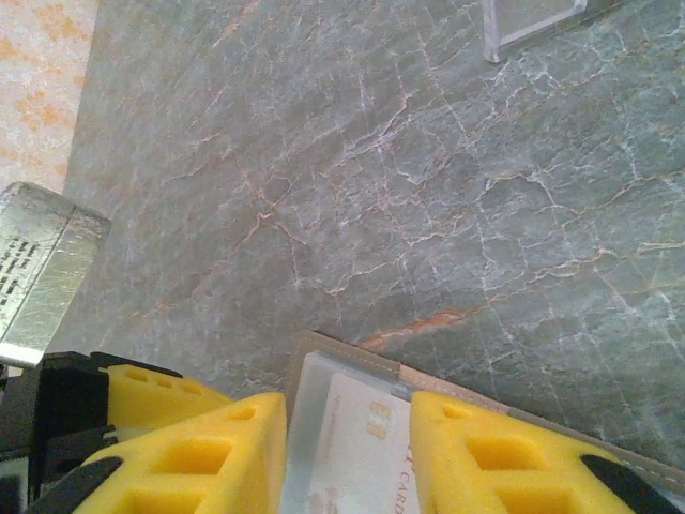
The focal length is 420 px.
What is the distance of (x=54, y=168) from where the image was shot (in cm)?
60.9

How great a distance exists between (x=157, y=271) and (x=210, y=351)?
0.10 meters

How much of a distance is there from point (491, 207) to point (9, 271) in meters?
0.14

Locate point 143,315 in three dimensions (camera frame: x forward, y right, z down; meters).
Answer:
(0.323, -0.157, 0.048)

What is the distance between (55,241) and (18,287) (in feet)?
0.04

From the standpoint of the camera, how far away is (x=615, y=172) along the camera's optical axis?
0.12 meters

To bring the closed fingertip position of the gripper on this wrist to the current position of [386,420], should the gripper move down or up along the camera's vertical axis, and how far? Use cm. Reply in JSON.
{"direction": "down", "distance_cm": 2.9}

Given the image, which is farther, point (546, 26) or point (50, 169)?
point (50, 169)

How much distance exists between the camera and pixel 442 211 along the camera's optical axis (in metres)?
0.16

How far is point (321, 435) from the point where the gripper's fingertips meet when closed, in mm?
101

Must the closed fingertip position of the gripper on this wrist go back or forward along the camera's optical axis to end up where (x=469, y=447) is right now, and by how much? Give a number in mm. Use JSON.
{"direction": "back", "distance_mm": 23}

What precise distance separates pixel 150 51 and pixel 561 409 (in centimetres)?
46.2

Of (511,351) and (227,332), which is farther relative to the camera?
(227,332)

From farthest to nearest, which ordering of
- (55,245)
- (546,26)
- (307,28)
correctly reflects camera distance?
(307,28) > (546,26) > (55,245)

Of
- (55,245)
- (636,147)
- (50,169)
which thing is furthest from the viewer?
(50,169)

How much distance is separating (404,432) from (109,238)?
40.8cm

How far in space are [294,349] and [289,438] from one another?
13.4cm

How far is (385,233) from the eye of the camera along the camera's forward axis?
0.18 meters

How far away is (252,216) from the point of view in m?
0.25

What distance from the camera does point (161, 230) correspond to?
1.074ft

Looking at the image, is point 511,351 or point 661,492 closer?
point 661,492

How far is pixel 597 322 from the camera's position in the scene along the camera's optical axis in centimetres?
12.1

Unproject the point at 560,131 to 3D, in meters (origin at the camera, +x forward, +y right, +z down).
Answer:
(0.137, 0.070, -0.040)

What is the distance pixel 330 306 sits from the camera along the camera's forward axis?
19.3 cm

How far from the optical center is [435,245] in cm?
16.2

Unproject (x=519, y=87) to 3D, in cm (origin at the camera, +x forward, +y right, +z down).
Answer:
(14.9, 6.2, -6.0)

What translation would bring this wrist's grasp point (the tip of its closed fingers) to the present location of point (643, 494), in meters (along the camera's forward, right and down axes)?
(-0.038, 0.039, -0.003)
